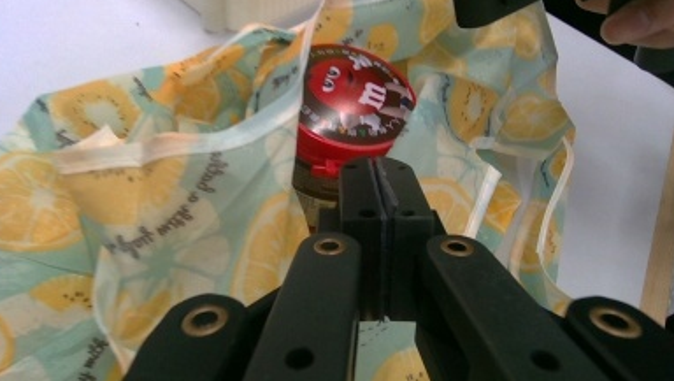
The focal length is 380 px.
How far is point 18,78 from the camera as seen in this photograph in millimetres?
222

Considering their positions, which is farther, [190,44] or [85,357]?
[190,44]

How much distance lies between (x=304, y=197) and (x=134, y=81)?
119 millimetres

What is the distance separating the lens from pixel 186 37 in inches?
10.68

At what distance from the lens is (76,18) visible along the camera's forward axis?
258mm

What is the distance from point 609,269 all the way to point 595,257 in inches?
0.43

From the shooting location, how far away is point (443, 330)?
0.229 feet

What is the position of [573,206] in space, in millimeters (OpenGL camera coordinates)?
(167, -11, -264)

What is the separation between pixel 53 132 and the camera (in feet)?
0.585

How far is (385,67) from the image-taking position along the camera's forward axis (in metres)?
0.180

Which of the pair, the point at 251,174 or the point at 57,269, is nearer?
the point at 251,174

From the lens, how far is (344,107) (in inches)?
6.14

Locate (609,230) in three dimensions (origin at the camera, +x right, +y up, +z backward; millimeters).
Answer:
(190, -28, -258)

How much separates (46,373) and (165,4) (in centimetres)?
25.5

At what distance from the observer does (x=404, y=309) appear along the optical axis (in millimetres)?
86

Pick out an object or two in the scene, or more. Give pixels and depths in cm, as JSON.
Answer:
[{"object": "lid", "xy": [355, 97], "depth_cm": 16.0}]

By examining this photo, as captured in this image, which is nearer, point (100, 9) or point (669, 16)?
point (669, 16)
